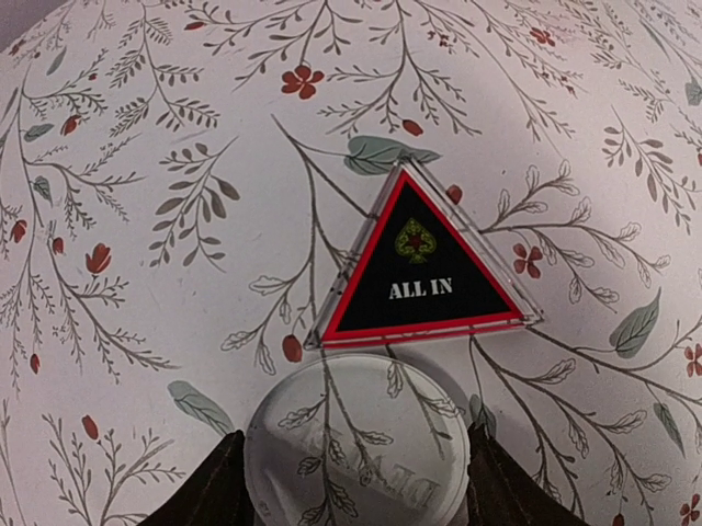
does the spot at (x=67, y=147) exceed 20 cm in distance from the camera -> No.
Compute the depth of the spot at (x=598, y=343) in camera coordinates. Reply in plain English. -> I'd estimate 10.4 cm.
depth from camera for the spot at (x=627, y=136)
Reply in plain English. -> Roughly 13.2 cm from the viewpoint.
